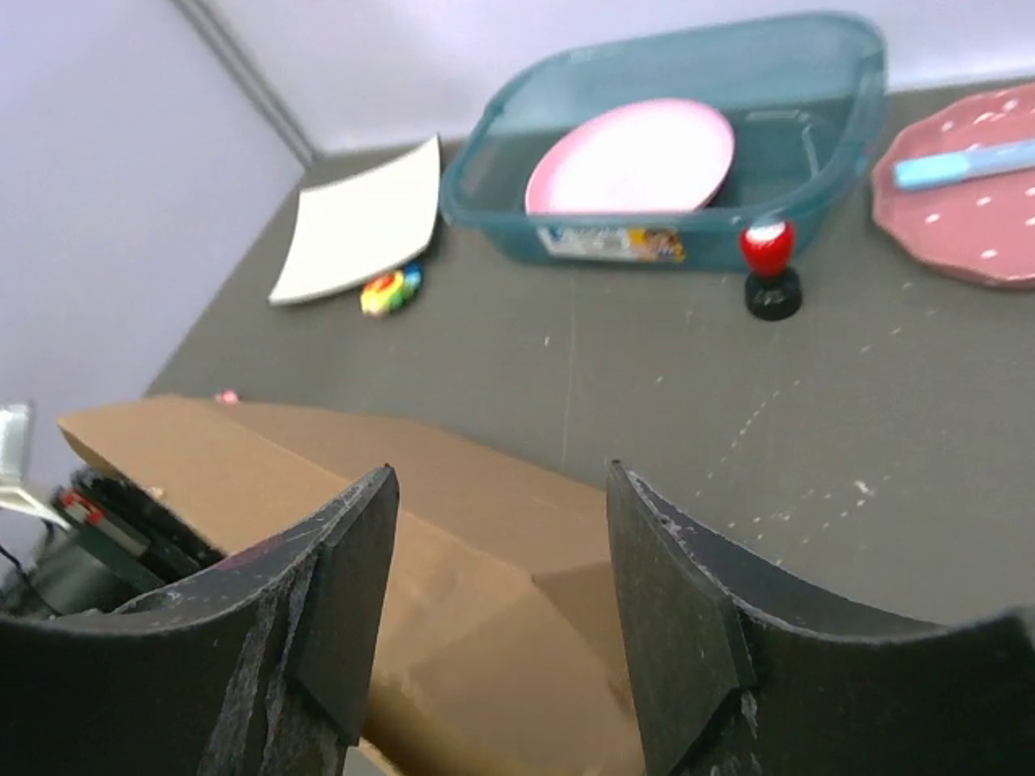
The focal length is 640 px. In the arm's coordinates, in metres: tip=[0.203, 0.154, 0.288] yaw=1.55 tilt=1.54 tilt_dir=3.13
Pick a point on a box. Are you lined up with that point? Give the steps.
Box: pixel (502, 679)
Where the gripper would land if lowered straight down: (701, 718)
Offset right in the image: about -0.021 m
Offset up in the image: about -0.030 m, after correcting for the viewing angle (in raw pixels, the point is above the landing spot)
Image right, in the arm's axes = (cos(yaw), sin(yaw)) = (cos(1.55), sin(1.55)) = (0.021, 1.000)
Image up, in the arm's axes = (-sin(yaw), cos(yaw)) = (-1.000, 0.021)
Move = offset right * image right + offset up * image up = -0.021 * (0.021, 1.000) + (-0.030) * (-1.000, 0.021) = (0.030, -0.022) m
Goal = tip + move = (0.203, 0.154) + (0.030, -0.022) = (0.233, 0.132) m
Length of the move = sqrt(0.030^2 + (-0.022)^2) = 0.037 m
Lined up (within 0.02 m)? 0.037 >= 0.02, so no
